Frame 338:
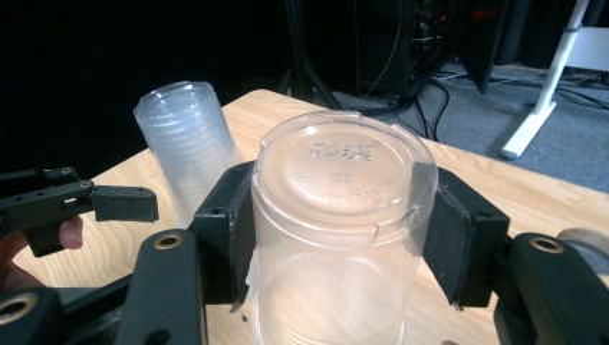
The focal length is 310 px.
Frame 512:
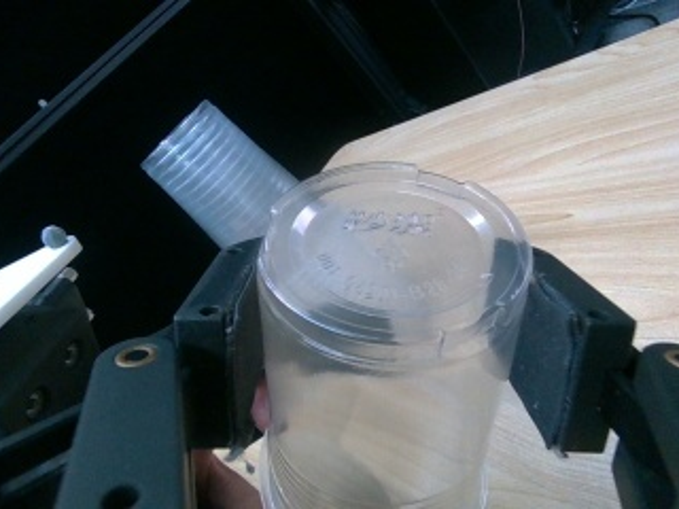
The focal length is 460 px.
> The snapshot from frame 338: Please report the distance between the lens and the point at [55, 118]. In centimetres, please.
99.2 centimetres
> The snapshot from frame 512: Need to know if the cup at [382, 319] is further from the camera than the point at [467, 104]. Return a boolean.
false
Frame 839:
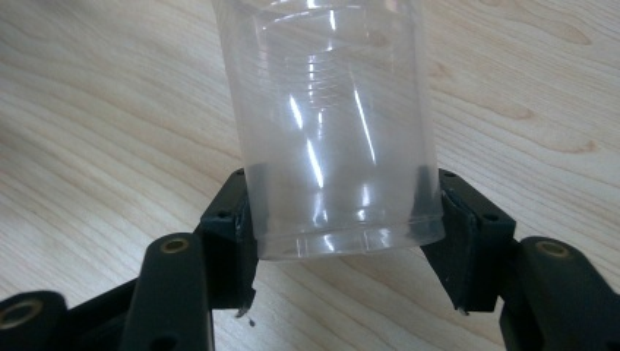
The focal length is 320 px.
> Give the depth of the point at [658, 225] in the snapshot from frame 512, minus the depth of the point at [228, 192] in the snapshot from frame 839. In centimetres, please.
14.3 centimetres
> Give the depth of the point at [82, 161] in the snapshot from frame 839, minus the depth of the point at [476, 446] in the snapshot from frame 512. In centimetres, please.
6.1 centimetres
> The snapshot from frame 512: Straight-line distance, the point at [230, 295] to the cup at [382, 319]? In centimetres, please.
2.6 centimetres
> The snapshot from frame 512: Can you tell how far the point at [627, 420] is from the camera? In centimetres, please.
7.0 centimetres
